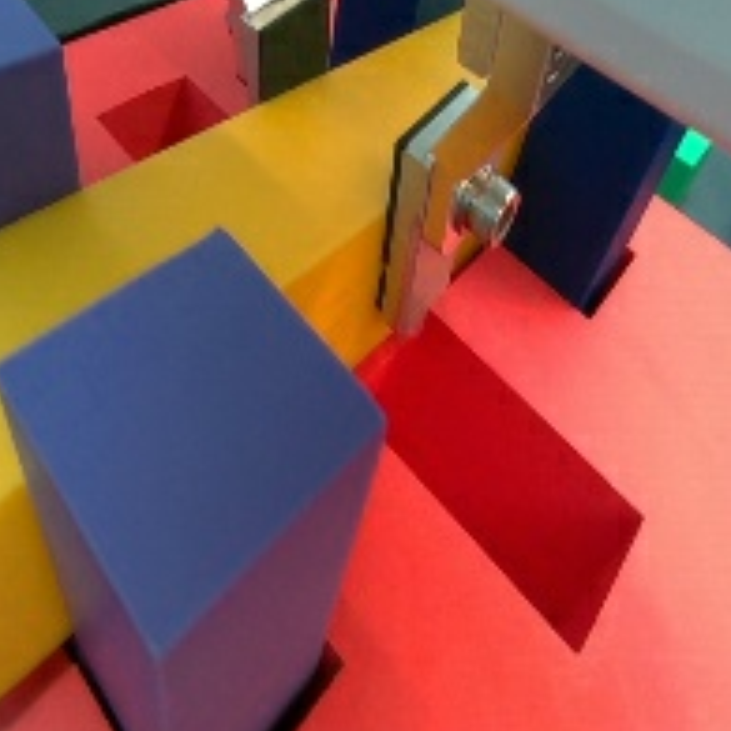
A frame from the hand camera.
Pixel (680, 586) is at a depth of 13 centimeters.
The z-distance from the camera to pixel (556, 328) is 16 centimeters.
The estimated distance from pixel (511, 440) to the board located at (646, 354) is 4 centimeters.
